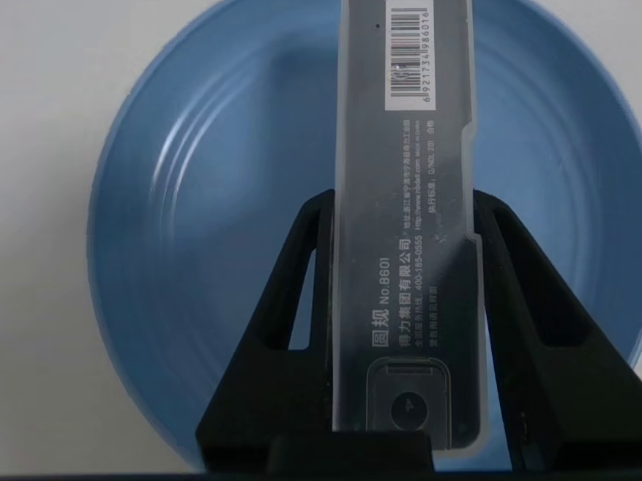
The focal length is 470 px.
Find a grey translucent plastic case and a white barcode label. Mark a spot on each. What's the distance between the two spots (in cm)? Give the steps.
Grey translucent plastic case: at (406, 196), depth ~ 11.1 cm
White barcode label: at (409, 53), depth ~ 11.6 cm
Difference in the image plane ~ 3.6 cm
Depth difference = 11.6 - 11.1 = 0.5 cm
Straight-line distance = sqrt(difference in the image plane**2 + depth difference**2) = sqrt(3.6**2 + 0.5**2) = 3.6 cm
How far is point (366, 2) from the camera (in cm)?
11.9
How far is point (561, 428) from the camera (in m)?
0.064
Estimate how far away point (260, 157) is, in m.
0.190
